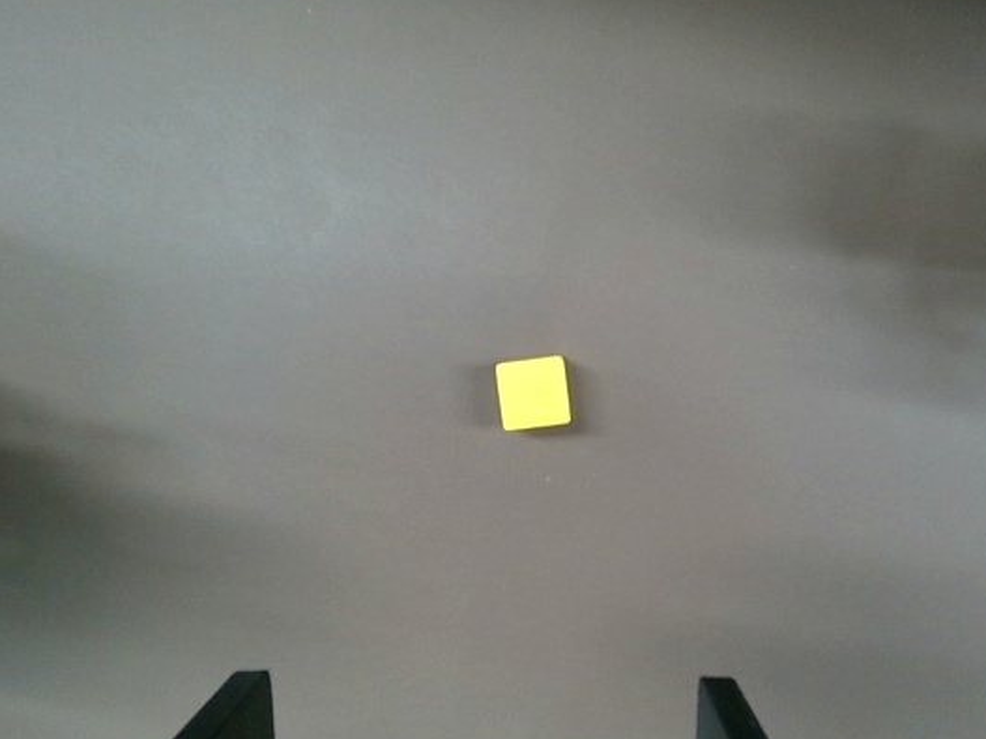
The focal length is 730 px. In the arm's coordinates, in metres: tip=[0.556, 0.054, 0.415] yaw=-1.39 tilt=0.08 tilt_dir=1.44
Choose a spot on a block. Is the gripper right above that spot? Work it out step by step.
Block: at (536, 393)
Where the gripper would land: (559, 457)
Error right in the picture ≈ -0.015 m
Error up in the picture ≈ 0.053 m
Picture right, in the arm's axes = (cos(yaw), sin(yaw)) = (cos(-1.39), sin(-1.39)) = (0.180, -0.984)
Picture up, in the arm's axes = (-sin(yaw), cos(yaw)) = (0.984, 0.180)
Move = error right * picture right + error up * picture up = -0.015 * (0.180, -0.984) + 0.053 * (0.984, 0.180) = (0.049, 0.024) m
Target = tip + move = (0.556, 0.054) + (0.049, 0.024) = (0.605, 0.078) m
Length of the move = sqrt(0.049^2 + 0.024^2) = 0.055 m
Lined up (within 0.02 m)? 0.055 >= 0.02, so no
